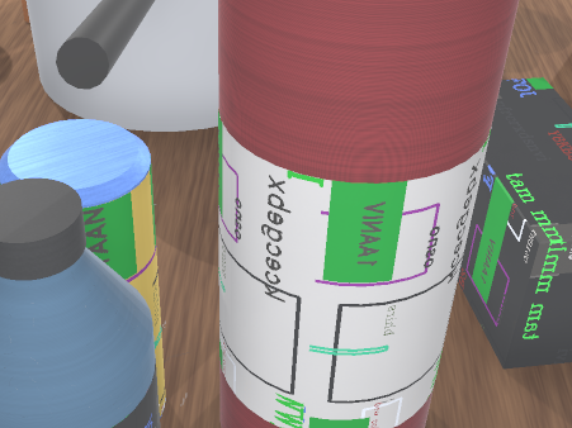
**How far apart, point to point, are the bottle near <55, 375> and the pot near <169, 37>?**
About 32 cm.

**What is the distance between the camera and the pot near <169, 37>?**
About 52 cm.

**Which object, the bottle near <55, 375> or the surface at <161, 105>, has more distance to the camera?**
The surface at <161, 105>.

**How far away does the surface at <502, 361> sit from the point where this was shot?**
About 40 cm.

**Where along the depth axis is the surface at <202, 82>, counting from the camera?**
About 54 cm.

